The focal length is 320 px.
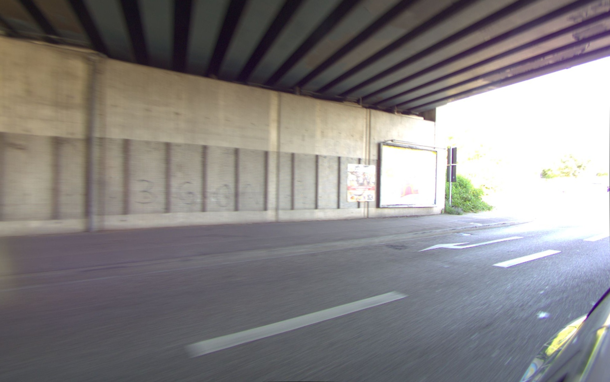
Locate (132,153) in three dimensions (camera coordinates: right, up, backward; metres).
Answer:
(-4.68, 0.91, -8.80)

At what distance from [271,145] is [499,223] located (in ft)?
32.1

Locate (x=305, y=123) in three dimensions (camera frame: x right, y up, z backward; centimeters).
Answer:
(19, 226, -1172)

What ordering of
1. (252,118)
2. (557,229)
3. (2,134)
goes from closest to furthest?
(2,134) < (252,118) < (557,229)

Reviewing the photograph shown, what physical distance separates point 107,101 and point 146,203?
2.85m

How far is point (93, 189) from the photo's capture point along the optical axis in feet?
27.1

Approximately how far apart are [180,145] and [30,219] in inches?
157

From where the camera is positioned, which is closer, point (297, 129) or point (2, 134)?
point (2, 134)

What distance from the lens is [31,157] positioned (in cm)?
768

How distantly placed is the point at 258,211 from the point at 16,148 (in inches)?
255

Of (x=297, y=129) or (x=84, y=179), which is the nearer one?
(x=84, y=179)

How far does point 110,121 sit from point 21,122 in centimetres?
184

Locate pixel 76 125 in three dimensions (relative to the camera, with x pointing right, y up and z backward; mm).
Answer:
(-5772, 1519, -8111)

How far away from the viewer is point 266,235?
331 inches

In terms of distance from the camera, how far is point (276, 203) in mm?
11191

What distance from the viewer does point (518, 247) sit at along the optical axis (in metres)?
7.93

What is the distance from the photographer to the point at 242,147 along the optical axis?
10468 mm

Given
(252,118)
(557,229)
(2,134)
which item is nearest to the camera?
(2,134)

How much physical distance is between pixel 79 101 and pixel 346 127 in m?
8.84

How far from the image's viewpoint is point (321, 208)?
39.7 feet

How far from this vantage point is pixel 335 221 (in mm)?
11480

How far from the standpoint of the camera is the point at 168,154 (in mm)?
9231

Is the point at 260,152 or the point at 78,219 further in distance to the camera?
the point at 260,152
